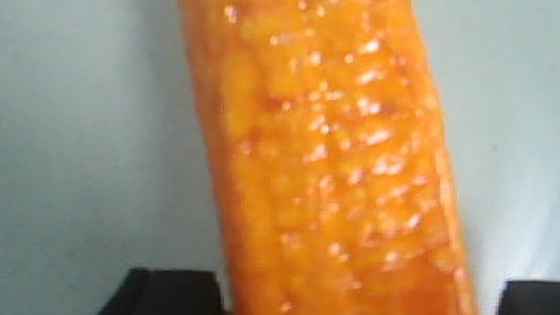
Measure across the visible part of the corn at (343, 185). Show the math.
Actual size ≈ 3.4 cm
Edge pixels: (220, 206), (450, 168)
Size in the image = √((450 − 220)² + (206 − 168)²) = 233 px
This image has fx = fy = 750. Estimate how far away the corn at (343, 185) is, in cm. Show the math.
Depth = focal length × actual size / size in the image = 750 × 3.4 / 233 = 10.9 cm
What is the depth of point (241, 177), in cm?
10.4
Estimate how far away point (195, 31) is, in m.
0.107
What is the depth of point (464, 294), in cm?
10.7
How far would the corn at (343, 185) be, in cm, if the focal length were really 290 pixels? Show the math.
Depth = focal length × actual size / size in the image = 290 × 3.4 / 233 = 4.2 cm
